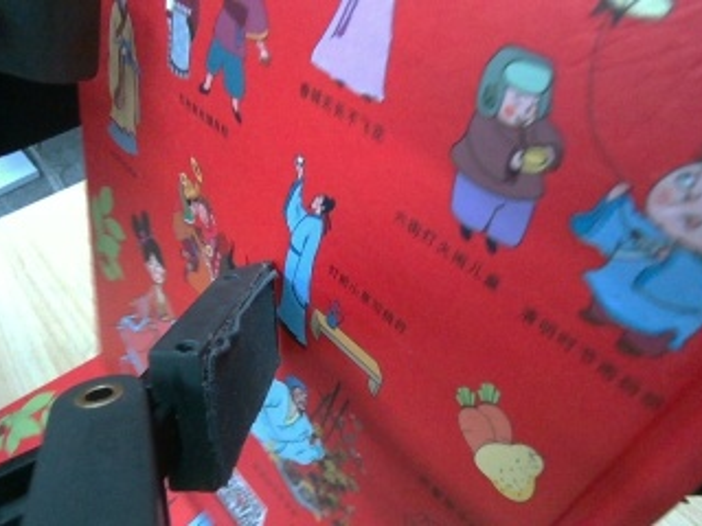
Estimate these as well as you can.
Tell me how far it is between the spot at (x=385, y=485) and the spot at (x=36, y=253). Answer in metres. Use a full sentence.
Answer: The spot at (x=385, y=485) and the spot at (x=36, y=253) sit about 0.320m from each other.
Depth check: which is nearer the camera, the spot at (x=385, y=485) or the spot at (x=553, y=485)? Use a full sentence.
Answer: Between the spot at (x=385, y=485) and the spot at (x=553, y=485), the lens is nearest to the spot at (x=553, y=485).
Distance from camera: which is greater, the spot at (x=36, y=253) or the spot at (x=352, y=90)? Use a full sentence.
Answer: Of the spot at (x=36, y=253) and the spot at (x=352, y=90), the one sitting further away is the spot at (x=36, y=253).
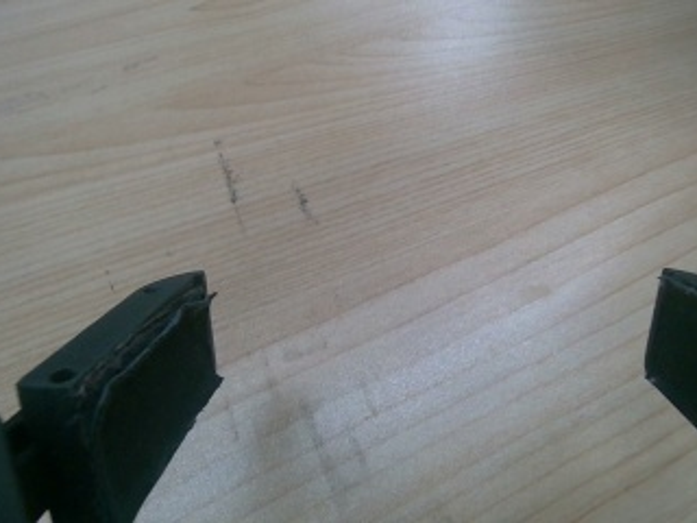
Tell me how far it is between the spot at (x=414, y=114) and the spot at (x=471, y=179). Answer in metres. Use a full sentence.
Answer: The spot at (x=414, y=114) and the spot at (x=471, y=179) sit about 0.035m from each other.
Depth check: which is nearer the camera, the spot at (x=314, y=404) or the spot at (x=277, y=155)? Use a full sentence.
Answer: Between the spot at (x=314, y=404) and the spot at (x=277, y=155), the lens is nearest to the spot at (x=314, y=404).
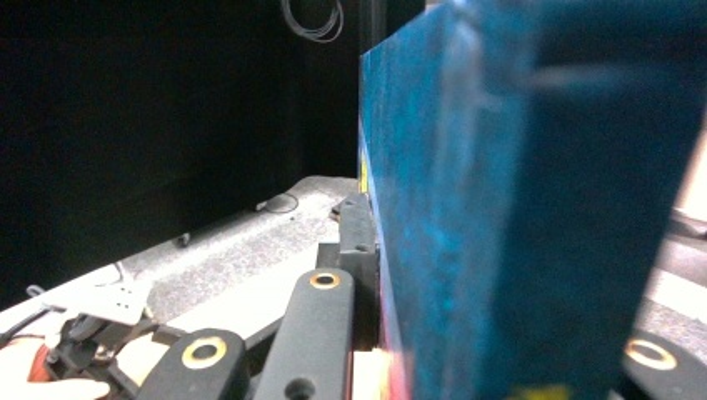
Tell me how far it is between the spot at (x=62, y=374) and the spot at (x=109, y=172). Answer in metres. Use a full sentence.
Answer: The spot at (x=62, y=374) and the spot at (x=109, y=172) sit about 1.053m from each other.
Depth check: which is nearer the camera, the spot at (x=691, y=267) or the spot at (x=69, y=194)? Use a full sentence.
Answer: Between the spot at (x=691, y=267) and the spot at (x=69, y=194), the lens is nearest to the spot at (x=69, y=194).
